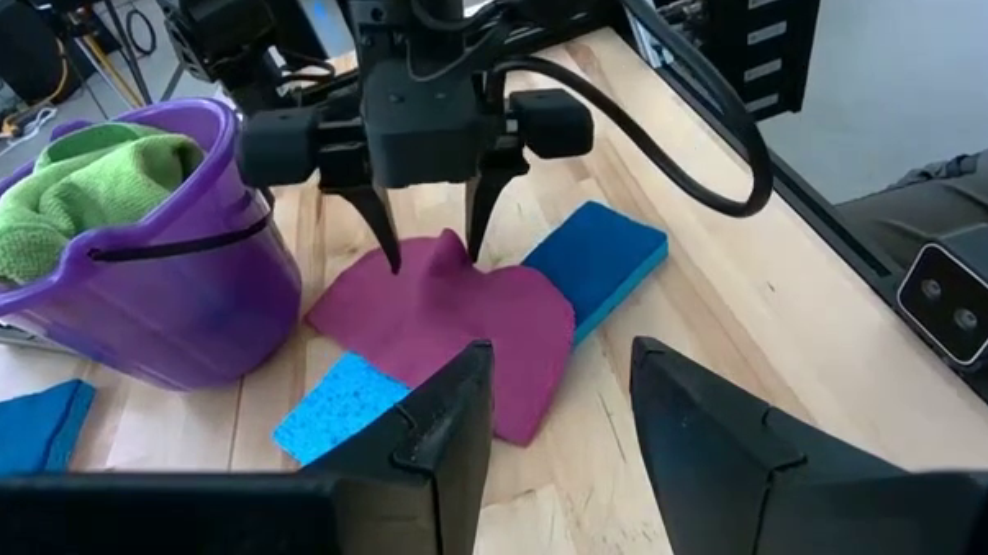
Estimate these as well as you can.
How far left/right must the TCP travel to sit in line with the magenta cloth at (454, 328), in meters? From here, 0.045 meters left.
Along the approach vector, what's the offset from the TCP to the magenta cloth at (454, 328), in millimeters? It's 174 millimeters.
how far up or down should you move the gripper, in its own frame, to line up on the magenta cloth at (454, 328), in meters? Go 0.079 meters down.
